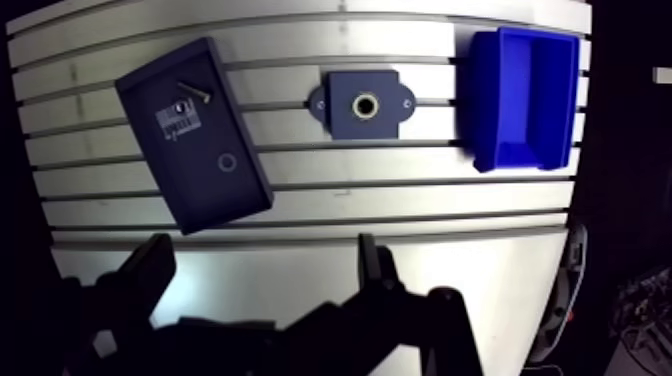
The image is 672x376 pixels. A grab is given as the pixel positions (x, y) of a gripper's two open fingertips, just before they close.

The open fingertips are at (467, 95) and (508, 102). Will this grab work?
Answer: Yes

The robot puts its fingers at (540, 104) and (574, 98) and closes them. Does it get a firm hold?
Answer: Yes

